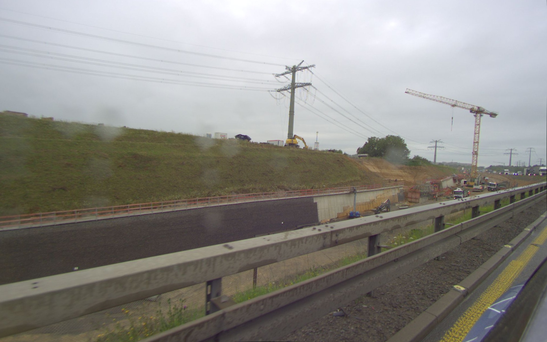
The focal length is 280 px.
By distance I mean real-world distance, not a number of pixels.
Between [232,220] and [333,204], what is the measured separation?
26.5m

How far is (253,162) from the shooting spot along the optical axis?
6145cm

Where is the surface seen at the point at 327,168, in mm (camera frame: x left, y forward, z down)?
(-15546, 76034, 118)

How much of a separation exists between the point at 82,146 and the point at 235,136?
37.0 meters

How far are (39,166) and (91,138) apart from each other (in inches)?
503

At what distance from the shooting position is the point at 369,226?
153ft

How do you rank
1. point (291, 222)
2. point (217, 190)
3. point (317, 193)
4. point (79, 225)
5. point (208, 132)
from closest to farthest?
point (79, 225) → point (217, 190) → point (291, 222) → point (317, 193) → point (208, 132)

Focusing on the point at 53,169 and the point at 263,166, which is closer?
the point at 53,169

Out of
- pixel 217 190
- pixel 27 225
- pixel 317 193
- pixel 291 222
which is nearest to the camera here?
pixel 27 225

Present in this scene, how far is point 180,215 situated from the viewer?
40.0 m

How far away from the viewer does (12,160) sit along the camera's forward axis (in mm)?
37607

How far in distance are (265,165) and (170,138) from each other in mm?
21058

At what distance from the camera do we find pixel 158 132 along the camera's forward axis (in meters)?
60.2

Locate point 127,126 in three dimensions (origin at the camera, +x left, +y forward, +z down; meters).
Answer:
(29.10, 57.87, -8.01)

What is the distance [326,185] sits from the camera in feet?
219

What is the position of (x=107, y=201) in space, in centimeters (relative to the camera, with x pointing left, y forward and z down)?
(2151, 3752, 432)

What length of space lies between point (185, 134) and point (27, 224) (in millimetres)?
37093

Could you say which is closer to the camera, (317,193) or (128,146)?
(128,146)

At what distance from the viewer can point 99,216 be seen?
3374cm

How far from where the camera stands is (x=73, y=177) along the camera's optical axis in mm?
39070

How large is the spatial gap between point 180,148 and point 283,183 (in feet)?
70.8

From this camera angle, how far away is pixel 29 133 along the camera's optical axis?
4583 centimetres

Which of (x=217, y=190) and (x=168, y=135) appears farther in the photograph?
(x=168, y=135)
